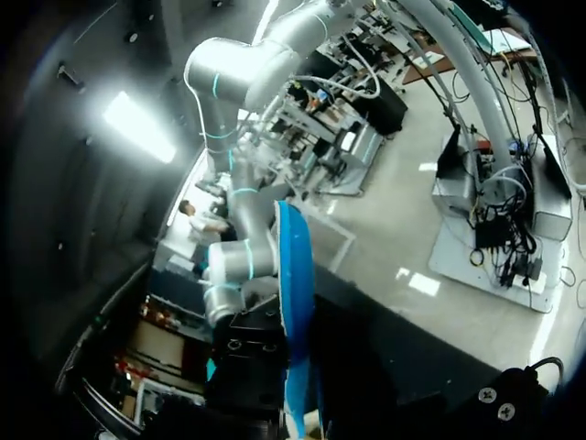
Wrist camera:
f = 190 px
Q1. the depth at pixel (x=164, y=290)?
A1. About 152.5 cm.

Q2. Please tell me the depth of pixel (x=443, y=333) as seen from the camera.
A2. About 64.0 cm.

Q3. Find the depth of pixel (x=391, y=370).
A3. About 24.7 cm.

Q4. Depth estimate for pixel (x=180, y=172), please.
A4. About 388.6 cm.

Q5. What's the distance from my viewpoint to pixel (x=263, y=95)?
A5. About 27.1 cm.

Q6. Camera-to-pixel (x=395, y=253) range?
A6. About 117.6 cm.

